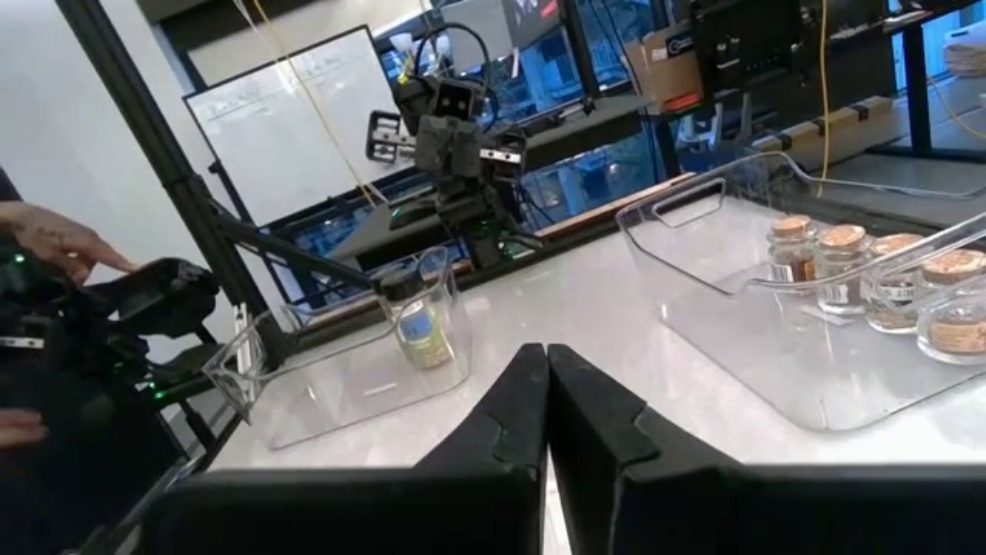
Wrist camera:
Please provide the camera-relative position of the black lid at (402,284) as an (x, y, z) triple in centimetres, using the convention x right, y down, z forward. -> [-10.7, 0.5, 53.4]
Assuming the axes x right, y down, z forward, what is the location of the spice jar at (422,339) in centimetres relative to the camera? -> [-8.7, 6.5, 54.2]
